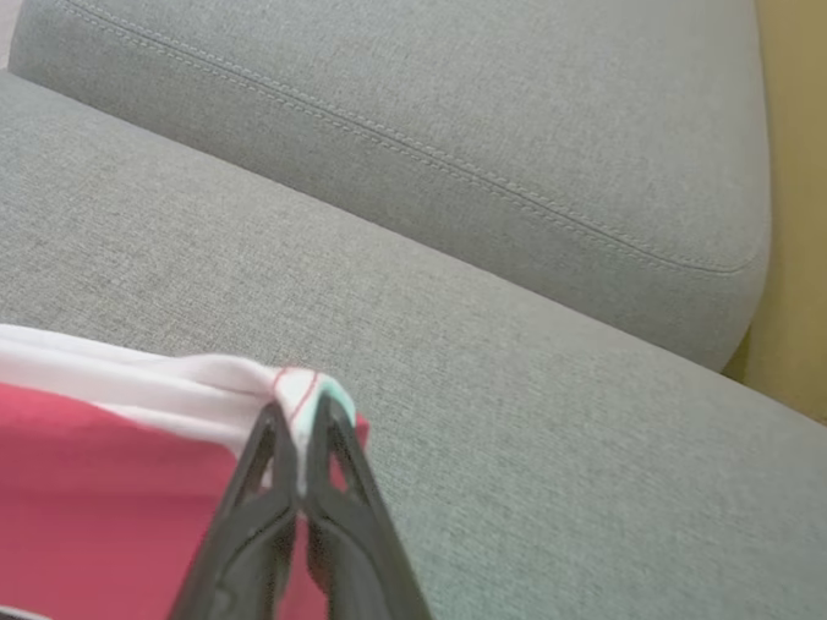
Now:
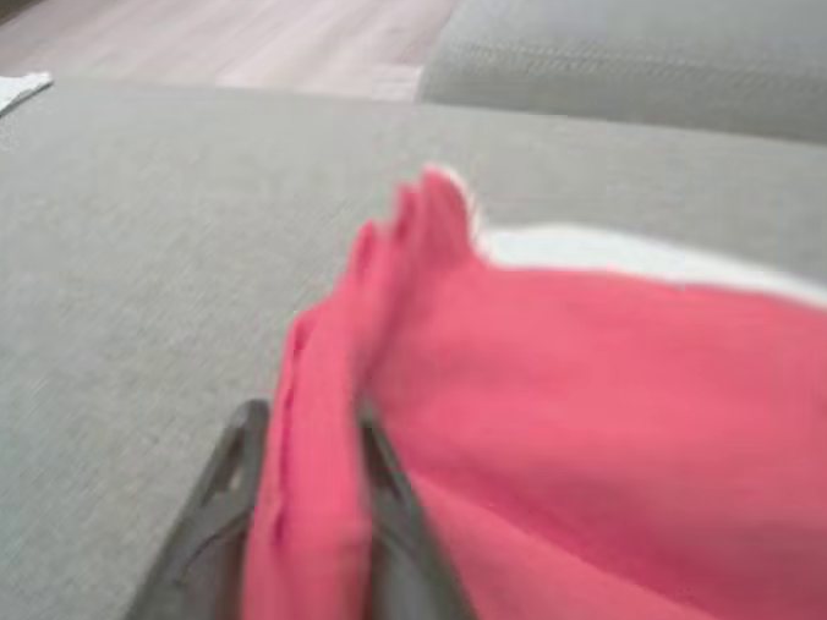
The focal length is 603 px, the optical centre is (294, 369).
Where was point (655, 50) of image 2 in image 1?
[216, 48]
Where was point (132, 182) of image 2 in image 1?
out of view
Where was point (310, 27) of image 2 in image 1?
out of view
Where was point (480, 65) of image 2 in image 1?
[58, 16]
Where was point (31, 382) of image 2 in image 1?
out of view
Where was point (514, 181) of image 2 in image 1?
out of view
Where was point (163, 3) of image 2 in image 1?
out of view
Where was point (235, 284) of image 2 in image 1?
out of view
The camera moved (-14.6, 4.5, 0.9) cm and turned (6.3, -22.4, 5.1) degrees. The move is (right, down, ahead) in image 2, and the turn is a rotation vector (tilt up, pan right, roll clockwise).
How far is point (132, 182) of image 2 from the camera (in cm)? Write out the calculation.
In image 1: out of view, so can't triangulate
Depth ≈ 31.1 cm
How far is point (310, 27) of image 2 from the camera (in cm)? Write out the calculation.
In image 1: out of view, so can't triangulate
Depth ≈ 137.5 cm
